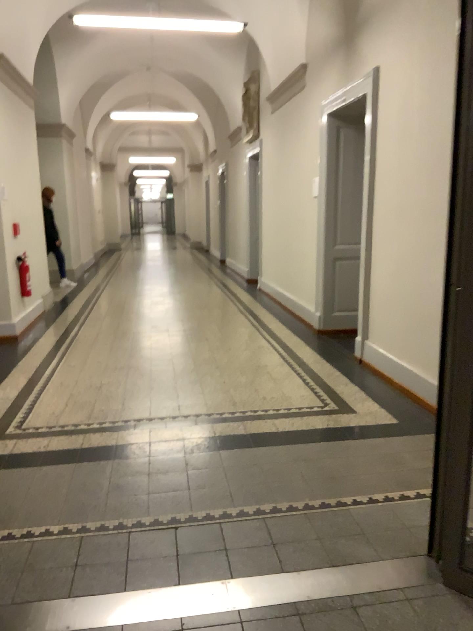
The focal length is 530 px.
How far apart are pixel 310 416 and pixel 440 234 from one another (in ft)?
4.78

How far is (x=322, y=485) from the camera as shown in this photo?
2.63 meters

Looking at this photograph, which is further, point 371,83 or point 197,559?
point 371,83

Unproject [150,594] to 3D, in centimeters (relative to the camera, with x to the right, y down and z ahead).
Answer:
(-31, 102, 189)

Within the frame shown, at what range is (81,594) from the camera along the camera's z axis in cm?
190

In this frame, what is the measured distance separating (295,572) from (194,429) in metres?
1.42

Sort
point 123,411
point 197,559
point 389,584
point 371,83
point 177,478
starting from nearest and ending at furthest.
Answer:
1. point 389,584
2. point 197,559
3. point 177,478
4. point 123,411
5. point 371,83

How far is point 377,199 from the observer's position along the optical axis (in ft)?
14.3

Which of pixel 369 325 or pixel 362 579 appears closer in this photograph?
pixel 362 579

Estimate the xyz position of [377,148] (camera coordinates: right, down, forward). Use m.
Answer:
(1.16, -1.32, 4.33)

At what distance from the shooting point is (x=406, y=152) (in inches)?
154

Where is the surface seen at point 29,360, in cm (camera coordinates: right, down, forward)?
(-186, 46, 477)

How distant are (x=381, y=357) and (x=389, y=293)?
54 cm

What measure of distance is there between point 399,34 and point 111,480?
3.72m

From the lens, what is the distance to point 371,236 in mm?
4453

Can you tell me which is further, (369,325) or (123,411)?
(369,325)

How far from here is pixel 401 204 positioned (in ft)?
13.1

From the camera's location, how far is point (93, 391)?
3965 millimetres

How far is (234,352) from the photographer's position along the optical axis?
16.1 ft

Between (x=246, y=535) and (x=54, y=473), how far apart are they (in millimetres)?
1138

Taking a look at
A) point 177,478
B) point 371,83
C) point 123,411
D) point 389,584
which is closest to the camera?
point 389,584

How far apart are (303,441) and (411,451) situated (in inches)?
24.1

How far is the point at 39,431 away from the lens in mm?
3301
